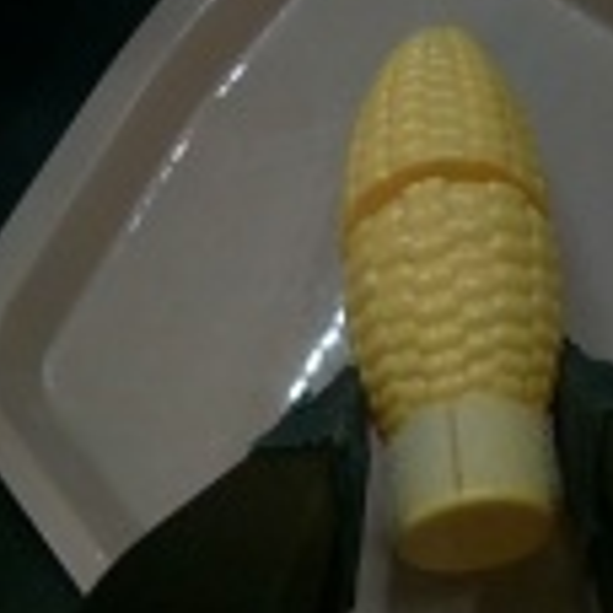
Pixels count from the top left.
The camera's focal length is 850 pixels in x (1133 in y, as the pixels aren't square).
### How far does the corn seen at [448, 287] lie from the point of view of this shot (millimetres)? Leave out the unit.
128

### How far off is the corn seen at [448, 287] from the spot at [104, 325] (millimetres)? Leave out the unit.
82

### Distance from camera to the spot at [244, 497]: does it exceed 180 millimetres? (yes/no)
no

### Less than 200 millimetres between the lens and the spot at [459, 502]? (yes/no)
yes

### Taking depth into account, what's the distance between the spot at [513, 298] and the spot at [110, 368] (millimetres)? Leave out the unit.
87

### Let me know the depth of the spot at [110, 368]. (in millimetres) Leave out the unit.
177

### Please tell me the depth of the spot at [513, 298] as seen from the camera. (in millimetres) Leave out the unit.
128

